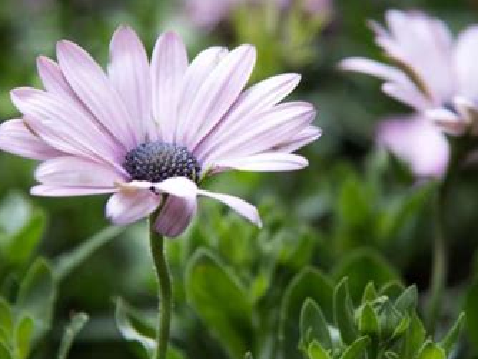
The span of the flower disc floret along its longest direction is 14mm.
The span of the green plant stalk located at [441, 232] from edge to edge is 3mm.
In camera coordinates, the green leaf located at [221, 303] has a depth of 358mm.
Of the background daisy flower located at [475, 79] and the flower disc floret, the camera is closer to the flower disc floret.
